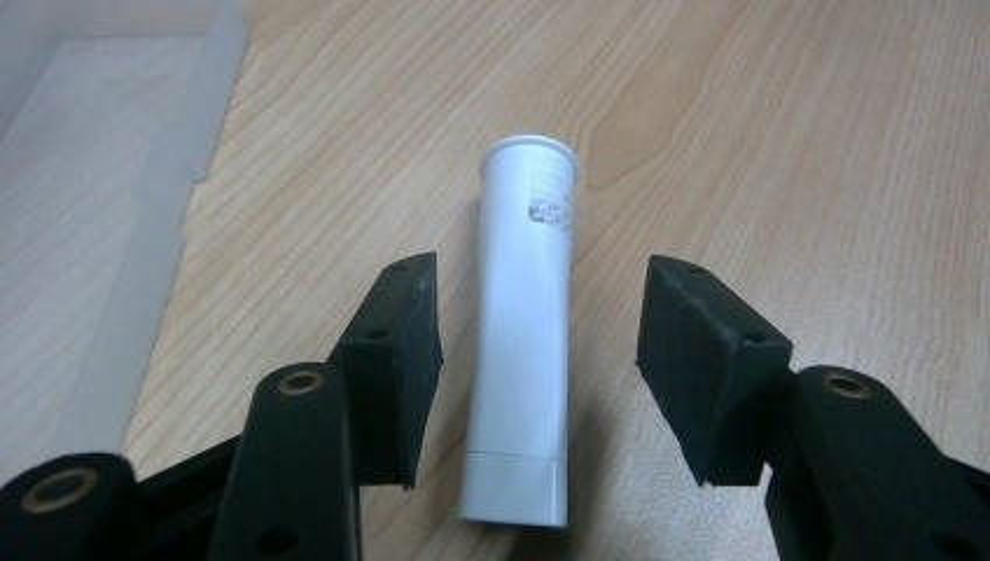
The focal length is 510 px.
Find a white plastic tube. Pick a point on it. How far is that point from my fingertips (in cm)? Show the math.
Where the fingertips would meet: pixel (538, 314), depth ~ 11.4 cm
White plastic tube: pixel (526, 326), depth ~ 11.1 cm
Forward = object depth - fingertip depth = 11.1 - 11.4 = -0.3 cm
Right of the fingertips ~ -0.3 cm
Down from the fingertips ~ 0.2 cm
Total distance = sqrt(forward**2 + right**2 + down**2) = sqrt((-0.3)**2 + (-0.3)**2 + 0.2**2) = 0.5 cm
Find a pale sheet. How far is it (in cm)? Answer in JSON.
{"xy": [94, 176], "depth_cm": 15.4}
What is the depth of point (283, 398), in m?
0.064
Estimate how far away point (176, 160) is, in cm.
15.4
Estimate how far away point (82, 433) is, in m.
0.115
